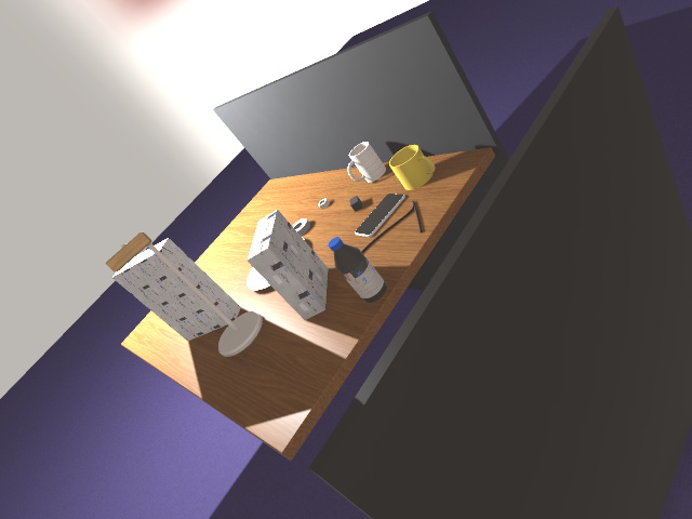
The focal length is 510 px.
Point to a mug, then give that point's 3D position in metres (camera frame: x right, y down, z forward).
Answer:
[366,162], at (0.060, -0.290, 1.514)

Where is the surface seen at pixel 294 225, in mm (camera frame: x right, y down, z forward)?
(-164, -109, 1618)

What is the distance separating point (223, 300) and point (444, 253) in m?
0.825

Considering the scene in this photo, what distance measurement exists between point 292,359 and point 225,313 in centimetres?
35.6

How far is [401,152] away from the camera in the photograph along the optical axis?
139.5 cm

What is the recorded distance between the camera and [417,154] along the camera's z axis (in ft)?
4.346

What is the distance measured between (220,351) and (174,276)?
0.769 ft

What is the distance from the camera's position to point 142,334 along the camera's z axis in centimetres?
177.2

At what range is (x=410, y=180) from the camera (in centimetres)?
134.9

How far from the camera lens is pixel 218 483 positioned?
2.049 meters

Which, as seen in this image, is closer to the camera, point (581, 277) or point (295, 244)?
point (581, 277)

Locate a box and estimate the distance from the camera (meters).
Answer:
(174, 293), 1.388 meters

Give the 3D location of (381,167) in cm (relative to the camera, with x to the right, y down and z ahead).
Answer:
(10.7, -28.1, 154.0)

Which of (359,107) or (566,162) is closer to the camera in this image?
(566,162)

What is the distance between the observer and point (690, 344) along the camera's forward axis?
118.1cm

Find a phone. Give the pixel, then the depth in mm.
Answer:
(380, 214), 1362 mm

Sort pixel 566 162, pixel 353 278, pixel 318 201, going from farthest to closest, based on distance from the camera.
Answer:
pixel 318 201 → pixel 353 278 → pixel 566 162

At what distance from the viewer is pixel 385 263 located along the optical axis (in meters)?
1.196

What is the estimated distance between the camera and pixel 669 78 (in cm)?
219.8

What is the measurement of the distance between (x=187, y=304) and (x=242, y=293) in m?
0.179
